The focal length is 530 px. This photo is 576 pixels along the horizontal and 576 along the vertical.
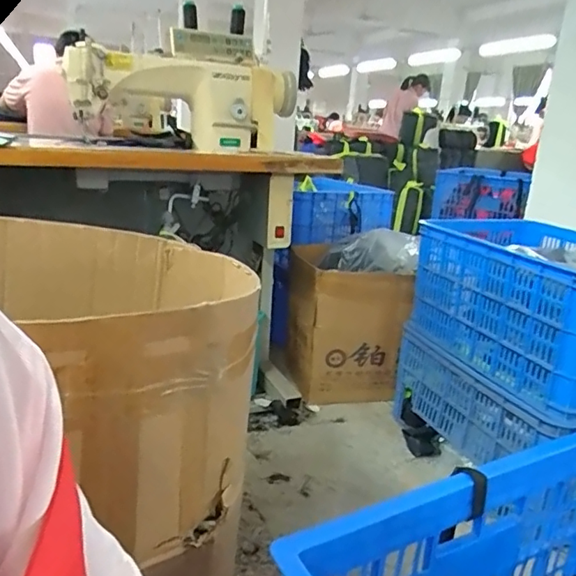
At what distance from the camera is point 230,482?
674mm

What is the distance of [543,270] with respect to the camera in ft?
3.394

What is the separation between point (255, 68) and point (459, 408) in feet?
3.262

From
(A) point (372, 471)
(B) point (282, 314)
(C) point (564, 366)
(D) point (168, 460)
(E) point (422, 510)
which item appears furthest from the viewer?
(B) point (282, 314)

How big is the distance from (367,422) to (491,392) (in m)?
0.456

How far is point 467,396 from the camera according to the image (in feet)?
4.174

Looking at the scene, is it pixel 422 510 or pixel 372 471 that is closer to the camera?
pixel 422 510

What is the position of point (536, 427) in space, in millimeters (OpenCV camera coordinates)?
(510, 287, 1090)

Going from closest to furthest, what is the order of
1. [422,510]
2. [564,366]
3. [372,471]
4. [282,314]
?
[422,510], [564,366], [372,471], [282,314]

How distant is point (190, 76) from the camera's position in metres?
1.329

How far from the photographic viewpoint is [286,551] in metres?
0.531

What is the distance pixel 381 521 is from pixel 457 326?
816 mm

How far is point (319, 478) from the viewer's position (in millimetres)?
1281

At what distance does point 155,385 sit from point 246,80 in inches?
40.36

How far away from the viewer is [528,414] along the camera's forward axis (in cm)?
110.7

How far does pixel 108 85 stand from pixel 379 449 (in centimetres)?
113.7

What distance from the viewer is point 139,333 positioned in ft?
1.676

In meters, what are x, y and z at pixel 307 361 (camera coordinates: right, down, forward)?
(0.058, 0.223, 1.608)

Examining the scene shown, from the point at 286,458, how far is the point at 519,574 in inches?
26.90

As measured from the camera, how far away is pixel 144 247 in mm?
968

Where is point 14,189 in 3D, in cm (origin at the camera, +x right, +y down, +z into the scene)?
(-63.5, -22.9, 123.2)

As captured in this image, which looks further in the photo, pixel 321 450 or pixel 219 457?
pixel 321 450

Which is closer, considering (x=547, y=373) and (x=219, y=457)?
(x=219, y=457)
